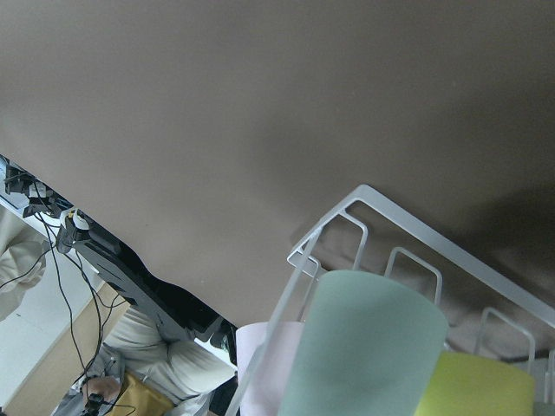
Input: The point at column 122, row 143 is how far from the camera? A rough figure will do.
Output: 38 cm
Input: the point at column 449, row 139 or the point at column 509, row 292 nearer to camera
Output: the point at column 449, row 139
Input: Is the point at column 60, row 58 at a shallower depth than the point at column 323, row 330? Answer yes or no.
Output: no
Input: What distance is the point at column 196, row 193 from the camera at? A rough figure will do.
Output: 39 cm
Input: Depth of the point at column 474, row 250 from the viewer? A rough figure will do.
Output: 28 cm
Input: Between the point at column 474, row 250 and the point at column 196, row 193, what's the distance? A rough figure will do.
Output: 24 cm
